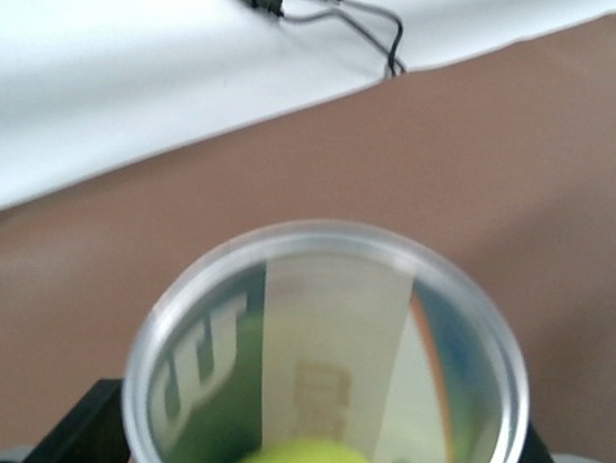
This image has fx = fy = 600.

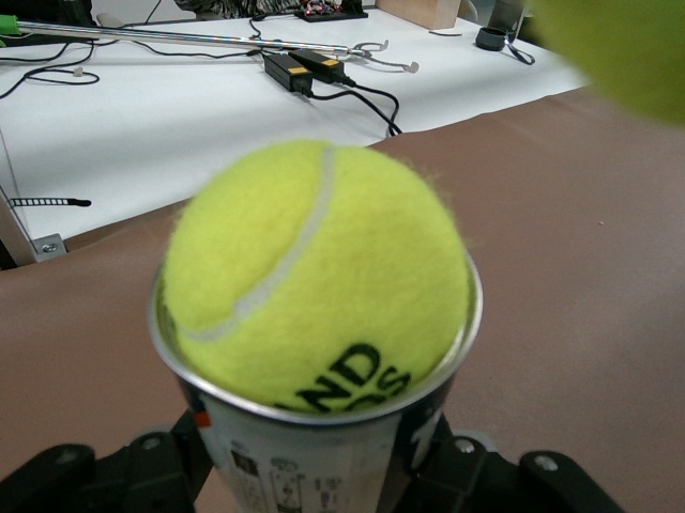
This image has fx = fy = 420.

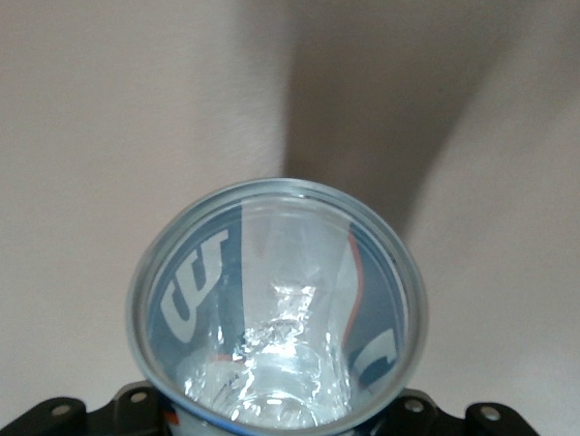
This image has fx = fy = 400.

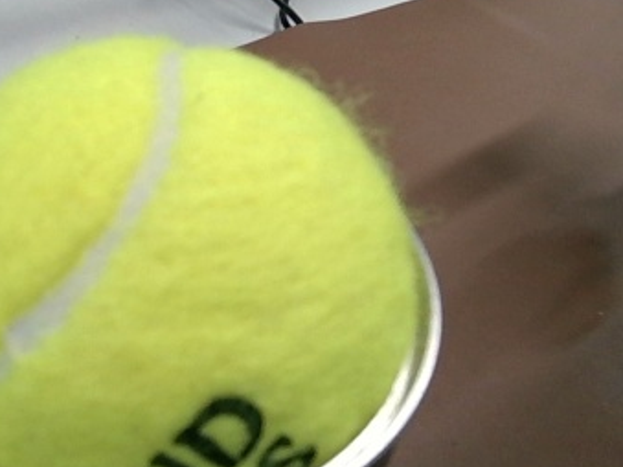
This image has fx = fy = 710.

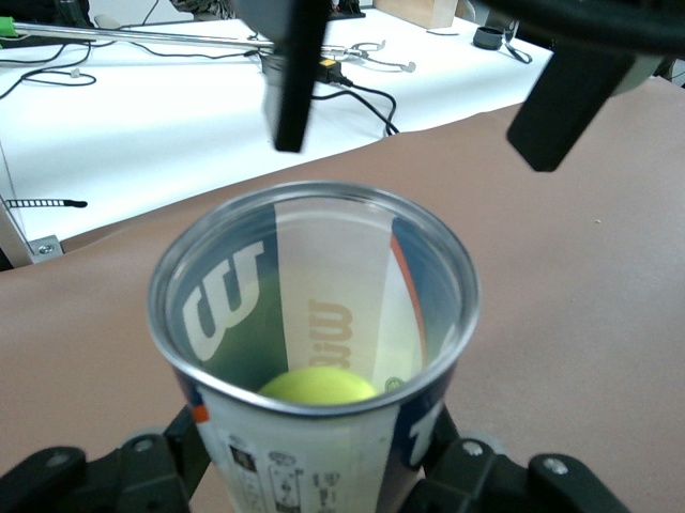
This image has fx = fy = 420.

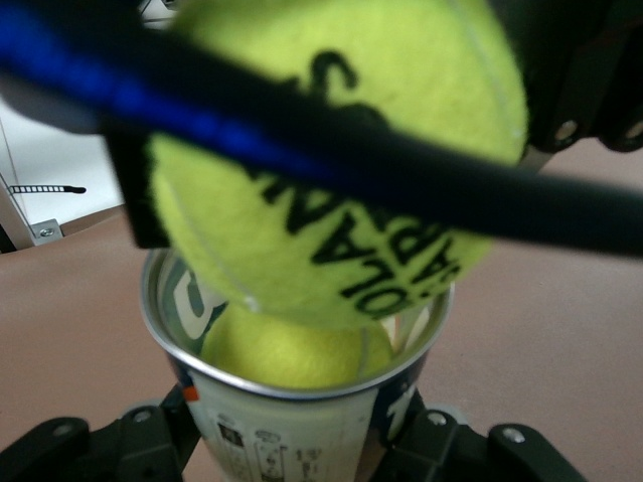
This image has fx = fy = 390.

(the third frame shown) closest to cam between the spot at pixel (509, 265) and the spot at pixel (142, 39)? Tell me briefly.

The spot at pixel (142, 39) is nearer.

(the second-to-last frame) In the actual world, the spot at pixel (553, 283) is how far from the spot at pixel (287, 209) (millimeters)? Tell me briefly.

Best guess: 343 mm.

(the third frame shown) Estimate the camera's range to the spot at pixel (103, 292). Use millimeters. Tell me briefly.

Approximately 307 mm.

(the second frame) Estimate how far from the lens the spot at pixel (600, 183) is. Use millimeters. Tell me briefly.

557 mm, roughly.

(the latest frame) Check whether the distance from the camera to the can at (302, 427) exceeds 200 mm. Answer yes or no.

no

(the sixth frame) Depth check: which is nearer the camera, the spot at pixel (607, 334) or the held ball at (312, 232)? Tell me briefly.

The held ball at (312, 232) is in front.

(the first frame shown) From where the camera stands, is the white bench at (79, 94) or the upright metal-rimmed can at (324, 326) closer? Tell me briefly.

The upright metal-rimmed can is closest.

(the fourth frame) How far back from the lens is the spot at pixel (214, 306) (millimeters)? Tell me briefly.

It's 73 mm away.

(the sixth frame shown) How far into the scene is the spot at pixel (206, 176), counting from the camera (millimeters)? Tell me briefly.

Maybe 62 mm.

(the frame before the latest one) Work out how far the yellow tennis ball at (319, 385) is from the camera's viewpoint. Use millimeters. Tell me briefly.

175 mm.

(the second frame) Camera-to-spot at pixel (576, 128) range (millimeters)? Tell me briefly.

I'd estimate 682 mm.

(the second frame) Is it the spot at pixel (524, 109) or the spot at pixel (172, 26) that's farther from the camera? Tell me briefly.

My answer is the spot at pixel (172, 26).

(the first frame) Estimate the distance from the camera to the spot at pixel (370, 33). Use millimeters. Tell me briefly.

The depth is 694 mm.

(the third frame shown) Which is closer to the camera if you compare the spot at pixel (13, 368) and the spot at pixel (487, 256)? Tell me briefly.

Pretty sure it's the spot at pixel (487, 256).

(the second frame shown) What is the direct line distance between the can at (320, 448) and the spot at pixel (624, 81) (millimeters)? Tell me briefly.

I get 195 mm.

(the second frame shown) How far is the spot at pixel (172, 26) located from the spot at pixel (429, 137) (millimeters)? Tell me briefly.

Approximately 696 mm.

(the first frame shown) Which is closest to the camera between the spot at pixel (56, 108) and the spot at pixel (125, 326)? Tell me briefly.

The nearer one is the spot at pixel (125, 326).

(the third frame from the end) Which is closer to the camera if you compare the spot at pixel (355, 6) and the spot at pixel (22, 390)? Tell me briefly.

The spot at pixel (22, 390) is closer to the camera.

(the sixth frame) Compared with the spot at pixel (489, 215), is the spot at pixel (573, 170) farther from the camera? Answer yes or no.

yes

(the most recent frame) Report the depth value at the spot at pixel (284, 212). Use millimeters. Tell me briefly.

63 mm from the camera.

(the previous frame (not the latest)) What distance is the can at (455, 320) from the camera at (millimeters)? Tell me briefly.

Looks like 112 mm.

